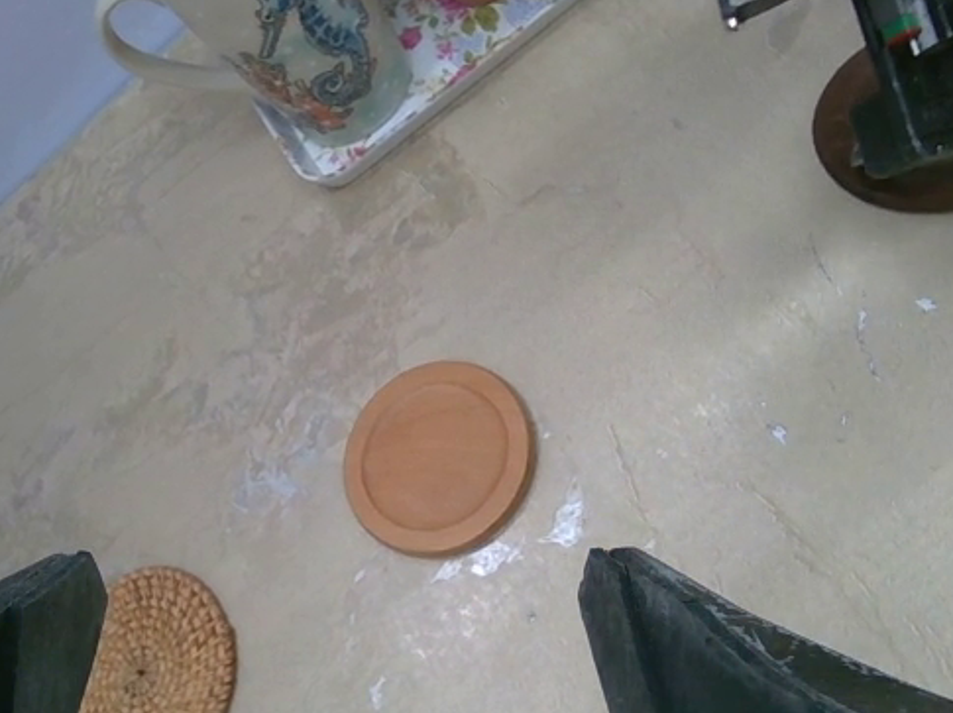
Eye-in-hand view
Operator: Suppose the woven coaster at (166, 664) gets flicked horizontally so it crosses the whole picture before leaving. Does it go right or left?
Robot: Right
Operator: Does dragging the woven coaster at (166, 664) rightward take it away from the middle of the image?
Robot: No
